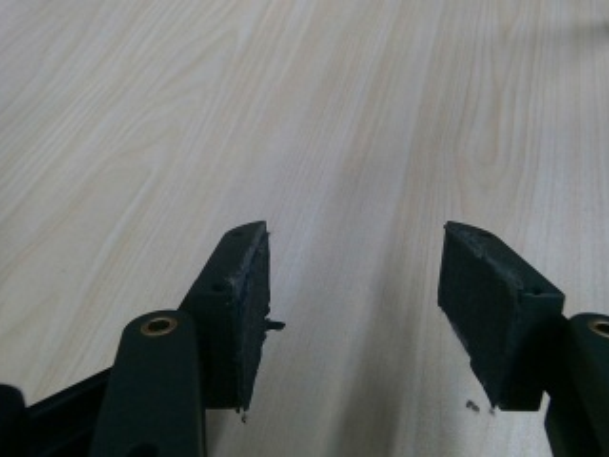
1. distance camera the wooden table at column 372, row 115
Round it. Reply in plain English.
The wooden table at column 372, row 115 has a depth from the camera of 22 cm.
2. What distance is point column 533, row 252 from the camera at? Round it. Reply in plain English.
In this image, the depth of point column 533, row 252 is roughly 16 cm.
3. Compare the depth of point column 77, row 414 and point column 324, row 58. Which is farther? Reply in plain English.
In this photo, of point column 77, row 414 and point column 324, row 58, the more distant one is point column 324, row 58.
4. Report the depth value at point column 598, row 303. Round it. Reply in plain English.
Measured from the camera, point column 598, row 303 is 15 cm away.
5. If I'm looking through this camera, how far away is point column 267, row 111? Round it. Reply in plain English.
The distance from the camera to point column 267, row 111 is 23 cm.
